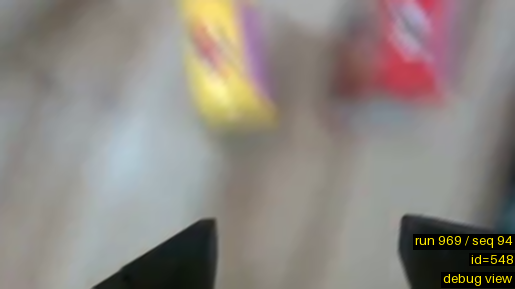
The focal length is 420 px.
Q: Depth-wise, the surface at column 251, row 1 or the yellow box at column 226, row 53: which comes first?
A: The yellow box at column 226, row 53
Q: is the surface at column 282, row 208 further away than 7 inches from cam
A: Yes
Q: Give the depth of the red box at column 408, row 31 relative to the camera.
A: 9.2 inches
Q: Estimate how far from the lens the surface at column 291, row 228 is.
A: 13.8 inches
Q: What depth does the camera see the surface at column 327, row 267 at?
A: 13.9 inches
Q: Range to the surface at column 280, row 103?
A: 14.0 inches
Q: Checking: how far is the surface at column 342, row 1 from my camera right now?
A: 14.5 inches
